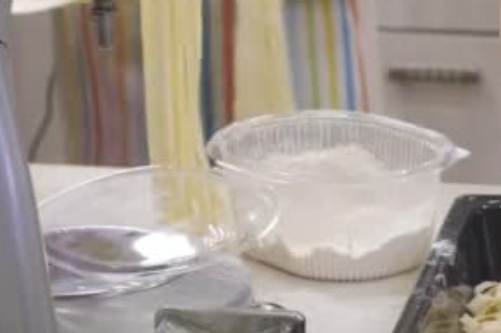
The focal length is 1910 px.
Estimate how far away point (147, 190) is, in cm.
132.1
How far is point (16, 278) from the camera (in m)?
1.087
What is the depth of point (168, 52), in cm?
132.0
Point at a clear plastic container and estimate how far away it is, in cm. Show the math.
Pixel: (342, 190)
Edge pixels: (208, 149), (432, 214)
Size in the image = √((432 - 208)² + (214 - 149)²) = 233 px
Physical size ≈ 17.2 cm
Distance from the camera = focal length · physical size / size in the image = 1910 · 17.2 / 233 = 141.0 cm
